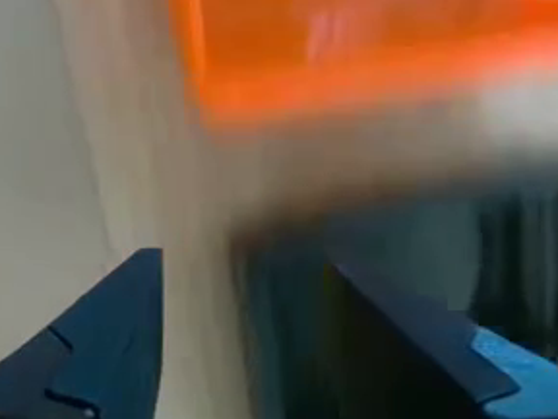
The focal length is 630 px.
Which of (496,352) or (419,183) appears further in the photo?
(419,183)

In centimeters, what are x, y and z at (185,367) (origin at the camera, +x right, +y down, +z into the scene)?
(-4.7, 7.7, 31.2)

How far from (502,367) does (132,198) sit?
248 mm

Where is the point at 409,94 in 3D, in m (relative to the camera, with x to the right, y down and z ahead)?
(0.061, -0.055, 0.309)

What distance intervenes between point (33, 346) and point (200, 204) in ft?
0.750

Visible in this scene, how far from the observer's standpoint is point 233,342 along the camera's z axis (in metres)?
0.314

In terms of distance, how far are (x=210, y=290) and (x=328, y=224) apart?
65mm

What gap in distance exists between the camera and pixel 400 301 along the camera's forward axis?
89mm

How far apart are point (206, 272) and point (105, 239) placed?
6.1 cm

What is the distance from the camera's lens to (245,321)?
313 mm

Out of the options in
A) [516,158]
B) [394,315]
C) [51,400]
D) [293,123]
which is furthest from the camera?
[516,158]

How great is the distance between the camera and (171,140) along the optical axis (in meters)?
0.291

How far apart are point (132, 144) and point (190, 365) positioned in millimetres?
111

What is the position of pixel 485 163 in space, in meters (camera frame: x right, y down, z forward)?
(0.104, -0.024, 0.339)

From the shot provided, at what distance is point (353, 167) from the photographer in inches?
12.21

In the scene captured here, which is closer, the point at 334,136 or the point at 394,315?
the point at 394,315

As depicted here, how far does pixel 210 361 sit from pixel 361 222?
0.100 metres

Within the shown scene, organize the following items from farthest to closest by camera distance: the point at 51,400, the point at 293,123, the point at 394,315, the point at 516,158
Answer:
the point at 516,158 > the point at 293,123 > the point at 394,315 > the point at 51,400

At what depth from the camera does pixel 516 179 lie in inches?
13.83

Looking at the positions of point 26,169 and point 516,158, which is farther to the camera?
point 516,158

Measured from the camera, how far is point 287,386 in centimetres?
32.7

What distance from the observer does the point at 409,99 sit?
1.024 ft

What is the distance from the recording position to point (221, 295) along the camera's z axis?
307mm
